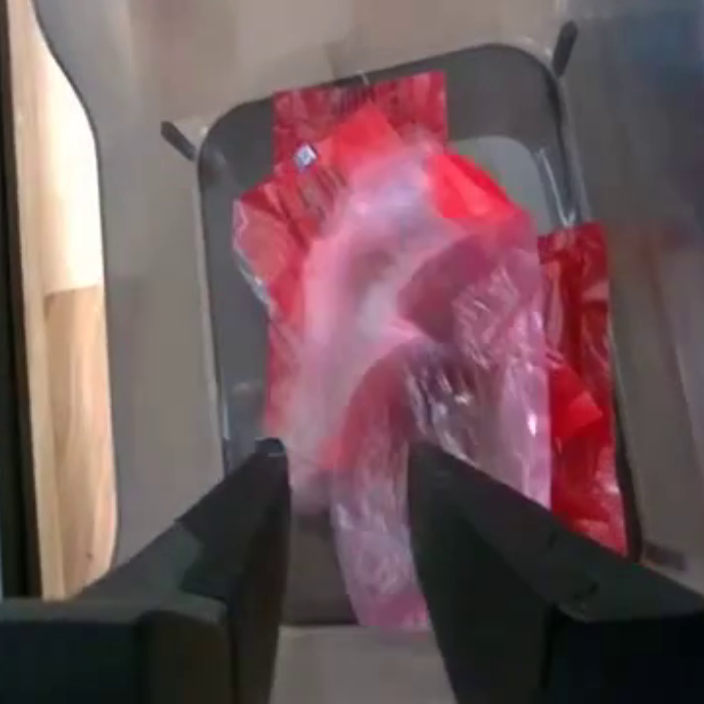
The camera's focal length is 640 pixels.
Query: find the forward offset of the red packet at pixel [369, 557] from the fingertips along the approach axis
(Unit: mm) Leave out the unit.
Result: 51
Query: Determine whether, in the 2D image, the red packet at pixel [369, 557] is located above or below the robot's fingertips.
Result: below
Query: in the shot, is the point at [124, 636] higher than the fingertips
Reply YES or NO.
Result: NO
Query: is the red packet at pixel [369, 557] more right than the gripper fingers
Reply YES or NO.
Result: YES
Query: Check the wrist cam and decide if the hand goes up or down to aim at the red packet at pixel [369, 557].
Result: down
